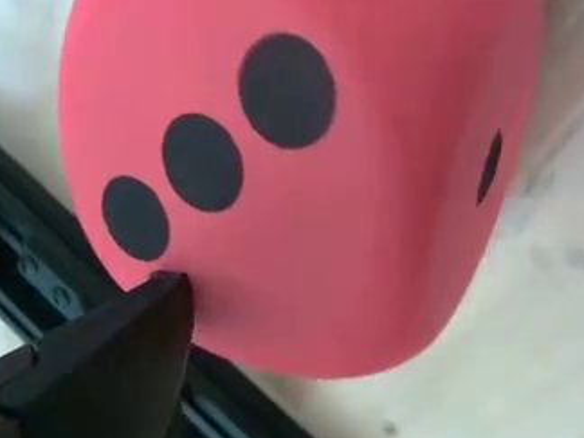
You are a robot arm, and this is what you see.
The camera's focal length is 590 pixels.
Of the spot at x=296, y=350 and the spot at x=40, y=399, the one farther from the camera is the spot at x=296, y=350.
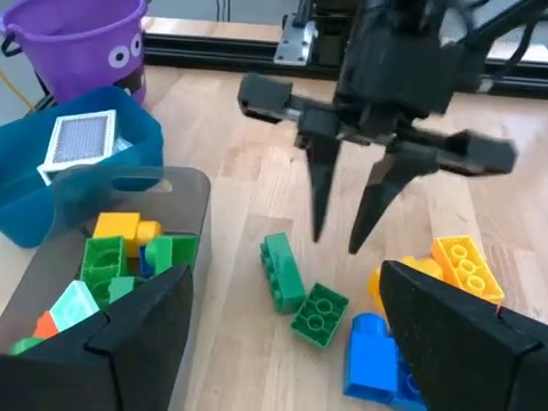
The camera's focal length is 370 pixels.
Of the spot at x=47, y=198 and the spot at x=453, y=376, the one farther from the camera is the spot at x=47, y=198.
